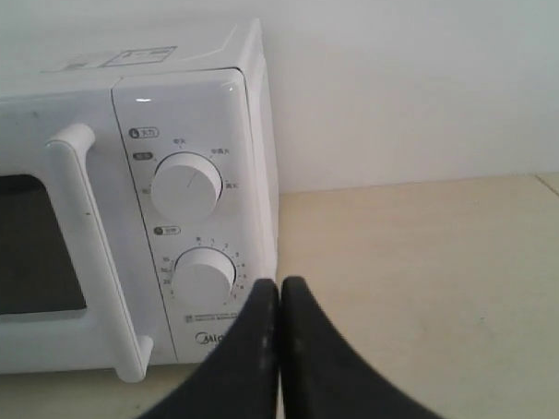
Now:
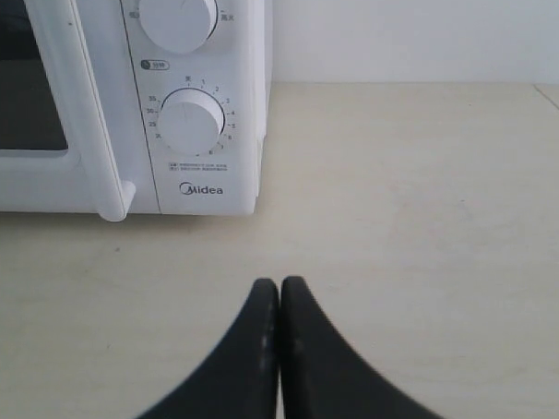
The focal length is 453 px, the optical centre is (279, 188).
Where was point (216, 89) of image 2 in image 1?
[225, 245]
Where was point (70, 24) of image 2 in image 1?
[88, 214]
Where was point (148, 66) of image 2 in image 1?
[160, 232]
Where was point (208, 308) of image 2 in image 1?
out of view
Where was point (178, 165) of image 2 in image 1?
[193, 317]
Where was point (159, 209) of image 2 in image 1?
[176, 360]
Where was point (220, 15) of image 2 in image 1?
[224, 184]
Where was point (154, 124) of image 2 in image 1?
[168, 282]
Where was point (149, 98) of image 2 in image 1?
[163, 259]
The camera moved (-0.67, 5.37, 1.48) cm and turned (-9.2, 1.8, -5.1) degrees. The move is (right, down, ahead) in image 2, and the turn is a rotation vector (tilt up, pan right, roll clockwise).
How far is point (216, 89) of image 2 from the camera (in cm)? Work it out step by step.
In image 1: (225, 245)
Lens distortion: small
Without the rotation = (225, 245) rotated by (9.2, -1.8, 5.1) degrees = (209, 166)
Shift in y = 166 − 89 = 77 px
Pixels from centre = 166 − 188 = -22 px
Depth = (focal length × move down − pixels from centre × move ahead) / shift = (453 × 5.37 − (-22) × 1.48) / 77 = (2432.61 − (-32.56)) / 77 = 2465.17 / 77 = 32.0 cm
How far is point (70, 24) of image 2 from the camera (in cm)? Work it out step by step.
In image 1: (88, 214)
Lens distortion: small
Without the rotation = (88, 214) rotated by (9.2, -1.8, 5.1) degrees = (71, 123)
Shift in y = 123 − 24 = 99 px
Pixels from centre = 123 − 188 = -65 px
Depth = (focal length × move down − pixels from centre × move ahead) / shift = (453 × 5.37 − (-65) × 1.48) / 99 = (2432.61 − (-96.2)) / 99 = 2528.81 / 99 = 25.5 cm
